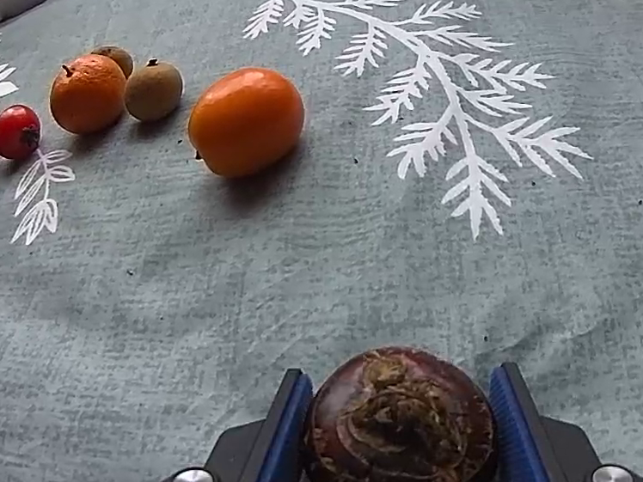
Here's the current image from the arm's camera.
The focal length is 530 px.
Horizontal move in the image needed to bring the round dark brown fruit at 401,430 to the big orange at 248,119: left.
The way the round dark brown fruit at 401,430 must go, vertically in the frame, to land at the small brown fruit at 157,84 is up.
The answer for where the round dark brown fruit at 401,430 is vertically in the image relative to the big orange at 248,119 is down.
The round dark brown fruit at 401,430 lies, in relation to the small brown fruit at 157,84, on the right side of it in the image.
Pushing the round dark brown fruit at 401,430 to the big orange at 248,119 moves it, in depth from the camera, farther
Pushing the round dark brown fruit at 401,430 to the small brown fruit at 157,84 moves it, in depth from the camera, farther
